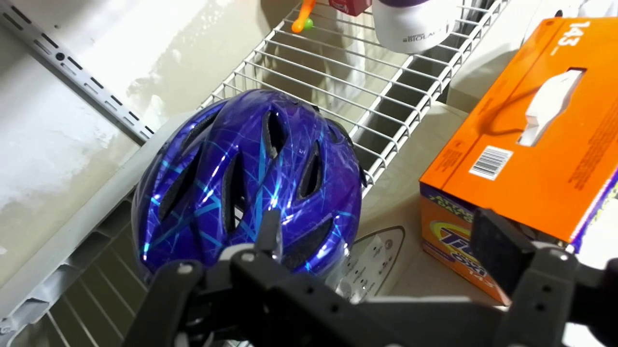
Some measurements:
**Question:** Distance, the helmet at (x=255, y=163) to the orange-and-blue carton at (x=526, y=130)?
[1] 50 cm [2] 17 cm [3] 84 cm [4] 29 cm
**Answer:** [4] 29 cm

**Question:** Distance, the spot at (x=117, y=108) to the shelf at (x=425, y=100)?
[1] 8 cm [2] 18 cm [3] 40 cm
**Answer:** [3] 40 cm

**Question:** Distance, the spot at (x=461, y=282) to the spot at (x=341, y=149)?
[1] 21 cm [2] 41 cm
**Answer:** [2] 41 cm

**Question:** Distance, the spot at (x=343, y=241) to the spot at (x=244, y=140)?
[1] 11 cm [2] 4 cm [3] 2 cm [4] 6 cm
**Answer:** [1] 11 cm

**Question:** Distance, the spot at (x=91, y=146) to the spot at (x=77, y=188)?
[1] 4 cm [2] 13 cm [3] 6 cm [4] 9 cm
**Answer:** [3] 6 cm

